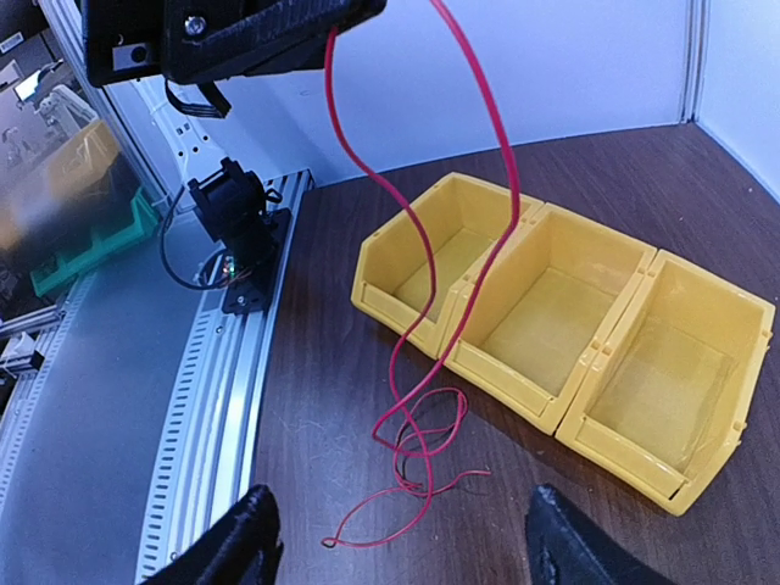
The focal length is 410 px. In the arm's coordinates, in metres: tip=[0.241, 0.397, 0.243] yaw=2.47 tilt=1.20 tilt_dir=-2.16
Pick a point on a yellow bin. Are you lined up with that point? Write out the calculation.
Yellow bin: pixel (659, 407)
Spot straight below the gripper: (468, 577)
Offset right in the image ≈ 0.178 m
Offset up in the image ≈ 0.108 m
Image right, in the arm's axes = (cos(yaw), sin(yaw)) = (cos(2.47), sin(2.47)) = (-0.783, 0.622)
Image up, in the arm's axes = (-sin(yaw), cos(yaw)) = (-0.622, -0.783)
Move = offset right × image right + offset up × image up = 0.178 × (-0.783, 0.622) + 0.108 × (-0.622, -0.783) = (-0.207, 0.026) m
Goal = tip + move = (0.241, 0.397) + (-0.207, 0.026) = (0.034, 0.423) m
Distance to move = √((-0.207)² + 0.026²) = 0.209 m
Lined up (within 0.02 m)? 0.209 ≥ 0.02, so no
